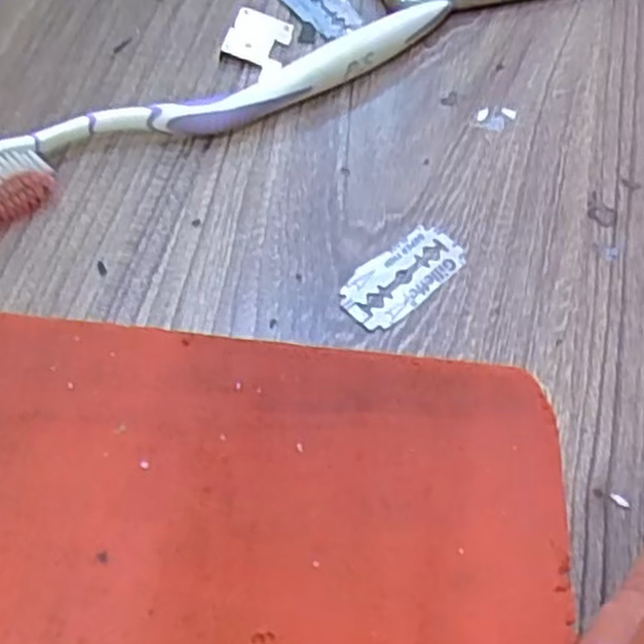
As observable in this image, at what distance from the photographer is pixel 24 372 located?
0.530 feet

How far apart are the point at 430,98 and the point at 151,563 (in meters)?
0.190

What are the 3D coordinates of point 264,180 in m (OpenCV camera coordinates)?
(-0.018, -0.045, 0.250)

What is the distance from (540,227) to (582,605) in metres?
0.114

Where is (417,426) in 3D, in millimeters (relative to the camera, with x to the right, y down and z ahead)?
(20, 22, 165)

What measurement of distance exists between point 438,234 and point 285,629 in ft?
0.452

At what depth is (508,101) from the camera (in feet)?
0.911

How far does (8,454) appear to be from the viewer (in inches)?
5.99

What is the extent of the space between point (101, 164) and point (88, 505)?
13.4 cm

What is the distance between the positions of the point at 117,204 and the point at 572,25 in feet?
0.603

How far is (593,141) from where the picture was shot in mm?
267

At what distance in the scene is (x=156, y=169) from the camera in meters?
0.249

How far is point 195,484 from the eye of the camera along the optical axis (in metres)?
0.153

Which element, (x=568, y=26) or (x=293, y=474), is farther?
(x=568, y=26)

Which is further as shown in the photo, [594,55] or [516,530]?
[594,55]

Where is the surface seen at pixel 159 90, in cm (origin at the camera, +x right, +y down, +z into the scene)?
(-5.5, -7.8, 26.7)

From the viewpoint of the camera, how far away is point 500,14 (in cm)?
30.0

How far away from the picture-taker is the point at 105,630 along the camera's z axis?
13.7 cm

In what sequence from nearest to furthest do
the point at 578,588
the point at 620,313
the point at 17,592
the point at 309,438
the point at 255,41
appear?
the point at 17,592, the point at 309,438, the point at 578,588, the point at 620,313, the point at 255,41

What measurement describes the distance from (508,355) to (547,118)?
0.096 m

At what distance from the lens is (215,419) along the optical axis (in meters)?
0.161

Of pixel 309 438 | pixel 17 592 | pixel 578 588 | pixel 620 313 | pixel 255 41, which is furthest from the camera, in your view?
pixel 255 41
